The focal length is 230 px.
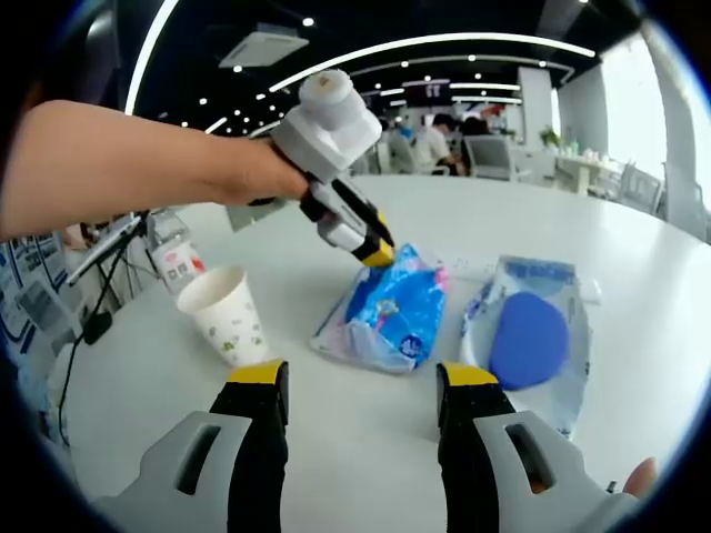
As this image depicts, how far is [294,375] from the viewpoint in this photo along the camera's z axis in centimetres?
18.0

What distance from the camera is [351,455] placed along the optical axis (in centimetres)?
11.6

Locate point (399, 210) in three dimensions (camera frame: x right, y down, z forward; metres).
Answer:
(0.085, -0.112, 0.505)

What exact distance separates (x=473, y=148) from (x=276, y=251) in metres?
2.002

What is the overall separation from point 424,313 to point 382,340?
0.048 m

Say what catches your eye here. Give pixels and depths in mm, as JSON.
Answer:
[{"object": "packet", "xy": [389, 317], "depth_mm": 194}, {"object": "white paper cup", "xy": [224, 317], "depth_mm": 159}, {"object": "pouch", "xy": [527, 339], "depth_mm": 155}, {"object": "plastic bottle", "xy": [178, 267], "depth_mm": 196}]

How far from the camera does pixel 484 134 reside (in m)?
1.640

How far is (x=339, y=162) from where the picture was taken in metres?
0.157

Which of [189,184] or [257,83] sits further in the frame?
[257,83]

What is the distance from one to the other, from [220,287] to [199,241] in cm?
172.0

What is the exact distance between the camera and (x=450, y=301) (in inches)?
9.18

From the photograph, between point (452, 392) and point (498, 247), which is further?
point (498, 247)

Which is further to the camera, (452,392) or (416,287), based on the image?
(416,287)

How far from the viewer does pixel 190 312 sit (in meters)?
0.148

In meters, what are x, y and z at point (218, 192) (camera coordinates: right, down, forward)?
(-0.112, -0.054, 0.156)

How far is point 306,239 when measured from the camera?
1.432ft

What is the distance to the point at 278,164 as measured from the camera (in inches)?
6.28

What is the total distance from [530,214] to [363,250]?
41.8 centimetres
